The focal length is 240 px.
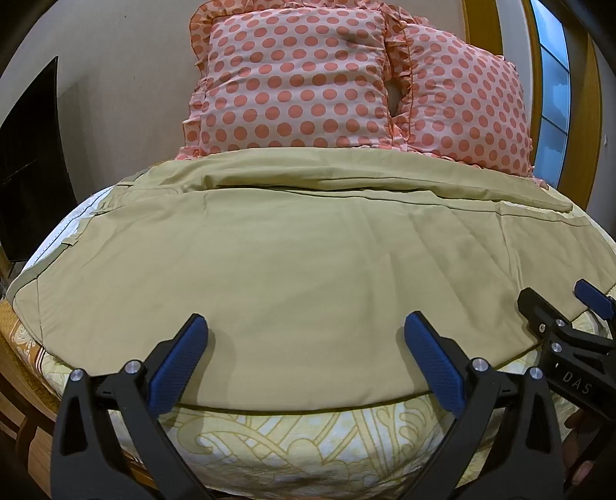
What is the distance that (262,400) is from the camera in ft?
0.280

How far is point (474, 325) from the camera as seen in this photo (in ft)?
0.344

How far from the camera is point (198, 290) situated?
13.4cm

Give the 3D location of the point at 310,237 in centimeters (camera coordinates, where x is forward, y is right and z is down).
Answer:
(18.4, 0.4, -1.1)

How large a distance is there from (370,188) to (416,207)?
0.210 ft

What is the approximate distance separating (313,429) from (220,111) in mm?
522

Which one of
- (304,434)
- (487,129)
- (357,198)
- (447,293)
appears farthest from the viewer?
(487,129)

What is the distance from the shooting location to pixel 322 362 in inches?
3.99

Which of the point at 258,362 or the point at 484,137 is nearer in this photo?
the point at 258,362

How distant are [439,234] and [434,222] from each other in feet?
0.066

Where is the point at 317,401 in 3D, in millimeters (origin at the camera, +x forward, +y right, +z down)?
(86, 5, 63)

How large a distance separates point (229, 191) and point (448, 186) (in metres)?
0.268

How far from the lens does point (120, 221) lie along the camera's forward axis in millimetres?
213

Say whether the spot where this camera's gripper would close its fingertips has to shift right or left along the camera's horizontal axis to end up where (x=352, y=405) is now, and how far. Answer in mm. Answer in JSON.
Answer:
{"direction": "right", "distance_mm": 20}

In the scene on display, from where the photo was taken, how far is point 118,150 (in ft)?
1.750

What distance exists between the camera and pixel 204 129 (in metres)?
0.434

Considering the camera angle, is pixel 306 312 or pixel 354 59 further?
pixel 354 59

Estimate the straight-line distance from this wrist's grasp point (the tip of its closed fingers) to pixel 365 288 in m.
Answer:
0.038

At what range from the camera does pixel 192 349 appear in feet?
0.290

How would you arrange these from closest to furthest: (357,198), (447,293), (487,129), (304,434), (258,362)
(304,434)
(258,362)
(447,293)
(357,198)
(487,129)

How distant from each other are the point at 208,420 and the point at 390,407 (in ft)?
0.259

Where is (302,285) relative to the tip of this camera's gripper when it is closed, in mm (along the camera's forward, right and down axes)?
(13, -2, -14)

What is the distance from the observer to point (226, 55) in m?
0.370

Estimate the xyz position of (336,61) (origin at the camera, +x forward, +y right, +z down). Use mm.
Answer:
(383, 65, -401)

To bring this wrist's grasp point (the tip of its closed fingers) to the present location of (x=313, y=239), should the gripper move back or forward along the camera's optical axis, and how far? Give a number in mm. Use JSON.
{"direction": "forward", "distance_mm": 52}

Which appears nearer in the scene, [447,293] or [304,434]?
[304,434]

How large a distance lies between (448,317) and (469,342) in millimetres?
20
